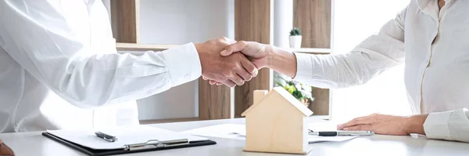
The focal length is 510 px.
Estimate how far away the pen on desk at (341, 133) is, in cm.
121.9
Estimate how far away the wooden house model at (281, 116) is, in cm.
95.5
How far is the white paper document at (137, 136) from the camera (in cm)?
114.1
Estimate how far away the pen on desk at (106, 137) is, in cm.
109.0
